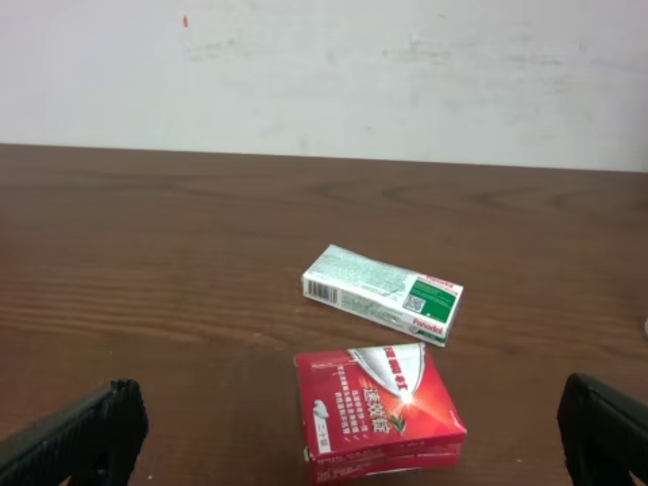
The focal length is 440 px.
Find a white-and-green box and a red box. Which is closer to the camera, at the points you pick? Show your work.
White-and-green box: pixel (394, 296), depth ≈ 33.1 cm
Red box: pixel (382, 423), depth ≈ 23.3 cm
Compare the depths: 23.3 < 33.1
Closer to the camera: red box
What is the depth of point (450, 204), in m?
0.513
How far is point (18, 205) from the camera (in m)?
0.479
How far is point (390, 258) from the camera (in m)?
0.421
